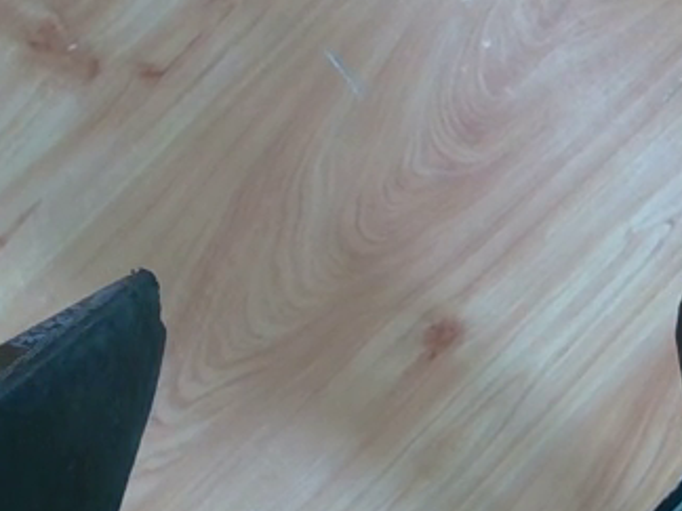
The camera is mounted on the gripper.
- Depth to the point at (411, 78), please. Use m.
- 0.329 metres.
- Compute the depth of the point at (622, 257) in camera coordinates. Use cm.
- I'd estimate 34.8 centimetres.
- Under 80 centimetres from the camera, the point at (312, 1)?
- Yes.
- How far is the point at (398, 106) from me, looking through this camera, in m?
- Around 0.330 metres.
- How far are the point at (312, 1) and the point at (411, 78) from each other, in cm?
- roughly 4.5 centimetres
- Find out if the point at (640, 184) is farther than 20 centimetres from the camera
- Yes.
